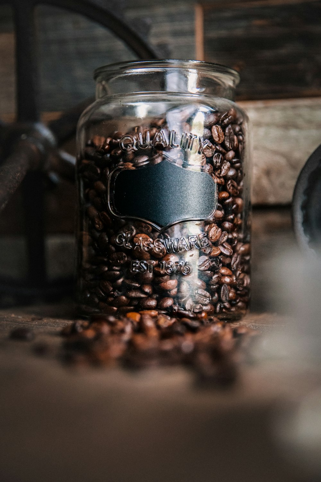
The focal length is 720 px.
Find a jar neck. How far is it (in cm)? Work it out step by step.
Location: (166, 77)
Edges: (94, 77), (238, 79)
Span in the image = √((238 - 94)² + (79 - 77)²) = 144 px
Physical span ≈ 9.6 cm
Distance = focal length · physical span / span in the image = 720 · 9.6 / 144 = 48.0 cm
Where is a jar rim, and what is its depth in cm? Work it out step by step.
Location: (167, 64)
Edges: (98, 67), (238, 72)
Span in the image = √((238 - 98)² + (72 - 67)²) = 140 px
Physical span ≈ 9.2 cm
Distance = focal length · physical span / span in the image = 720 · 9.2 / 140 = 47.3 cm
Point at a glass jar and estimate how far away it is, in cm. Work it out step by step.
Location: (163, 191)
Edges: (163, 61), (165, 312)
Span in the image = √((165 - 163)² + (312 - 61)²) = 251 px
Physical span ≈ 16.0 cm
Distance = focal length · physical span / span in the image = 720 · 16.0 / 251 = 45.9 cm
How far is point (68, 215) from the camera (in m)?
0.628
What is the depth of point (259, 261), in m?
0.569
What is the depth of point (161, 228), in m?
0.447
